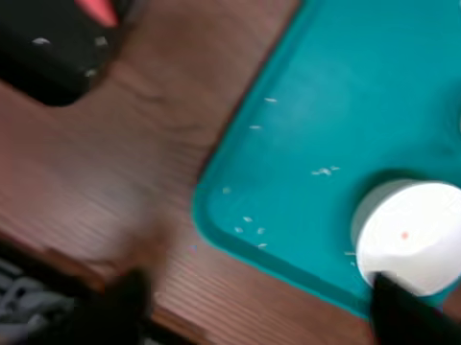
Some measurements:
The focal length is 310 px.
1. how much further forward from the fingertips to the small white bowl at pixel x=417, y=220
20.0 cm
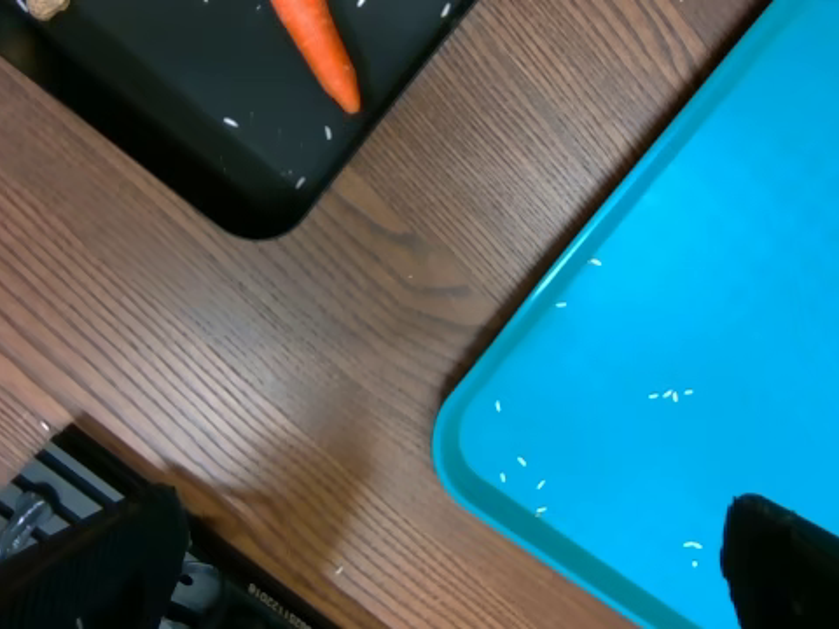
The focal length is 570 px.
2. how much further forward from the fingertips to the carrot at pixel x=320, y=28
19.7 cm
